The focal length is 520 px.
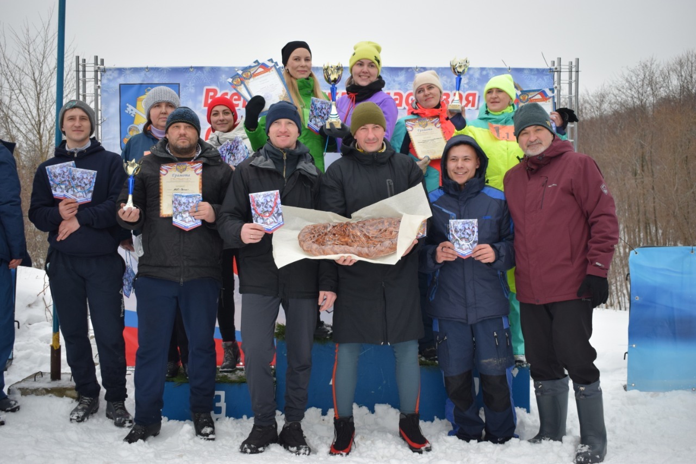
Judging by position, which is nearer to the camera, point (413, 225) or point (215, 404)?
point (413, 225)

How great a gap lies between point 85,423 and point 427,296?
2693mm

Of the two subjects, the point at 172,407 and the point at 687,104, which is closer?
the point at 172,407

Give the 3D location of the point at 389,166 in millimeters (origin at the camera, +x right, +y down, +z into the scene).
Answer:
(284, -450, 3549)

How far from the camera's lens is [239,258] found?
11.6ft

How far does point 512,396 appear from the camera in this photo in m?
3.93

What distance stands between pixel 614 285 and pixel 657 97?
285 inches

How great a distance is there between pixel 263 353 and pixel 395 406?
1.18 m

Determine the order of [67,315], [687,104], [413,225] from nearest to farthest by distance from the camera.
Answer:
[413,225]
[67,315]
[687,104]

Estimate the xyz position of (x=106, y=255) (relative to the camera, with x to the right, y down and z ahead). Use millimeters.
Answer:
(-1800, 178, 3865)

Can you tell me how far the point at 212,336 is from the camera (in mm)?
3666

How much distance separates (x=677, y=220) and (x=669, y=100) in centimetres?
430

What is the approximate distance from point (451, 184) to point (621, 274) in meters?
17.0

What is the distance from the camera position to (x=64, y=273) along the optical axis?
12.5 feet

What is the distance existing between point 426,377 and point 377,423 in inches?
19.7

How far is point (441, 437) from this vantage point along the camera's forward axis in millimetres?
3617

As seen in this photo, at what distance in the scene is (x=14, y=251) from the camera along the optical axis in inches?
156

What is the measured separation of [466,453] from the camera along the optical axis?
3352 millimetres

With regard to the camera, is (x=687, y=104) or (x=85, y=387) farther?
(x=687, y=104)

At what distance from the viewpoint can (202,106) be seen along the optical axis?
19.8 feet

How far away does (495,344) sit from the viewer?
3.49m

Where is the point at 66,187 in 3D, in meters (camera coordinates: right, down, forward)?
(-1.97, -0.31, 3.63)

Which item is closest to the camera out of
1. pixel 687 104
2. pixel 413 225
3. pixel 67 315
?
pixel 413 225
